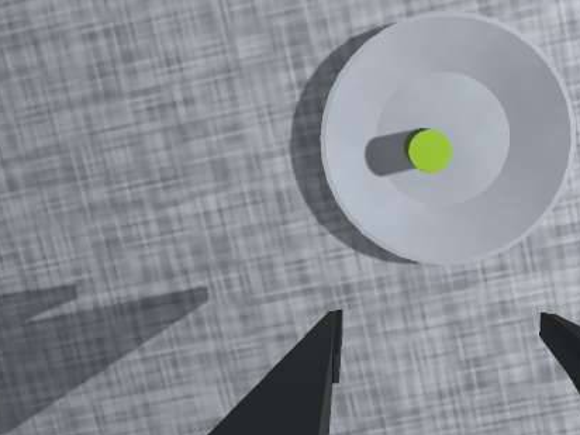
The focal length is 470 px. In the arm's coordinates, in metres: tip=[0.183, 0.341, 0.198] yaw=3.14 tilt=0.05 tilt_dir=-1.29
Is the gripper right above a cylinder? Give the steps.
Cylinder: pixel (427, 149)
Going straight down, the gripper lands at: (403, 221)
Offset right in the image ≈ 0.011 m
Offset up in the image ≈ 0.047 m
Image right, in the arm's axes = (cos(yaw), sin(yaw)) = (cos(3.14), sin(3.14)) = (-1.000, 0.002)
Image up, in the arm's axes = (-sin(yaw), cos(yaw)) = (-0.002, -1.000)
Move = offset right × image right + offset up × image up = 0.011 × (-1.000, 0.002) + 0.047 × (-0.002, -1.000) = (-0.011, -0.047) m
Goal = tip + move = (0.183, 0.341) + (-0.011, -0.047) = (0.172, 0.294) m
Length of the move = √((-0.011)² + (-0.047)²) = 0.048 m
Lined up (within 0.02 m)? 0.048 ≥ 0.02, so no
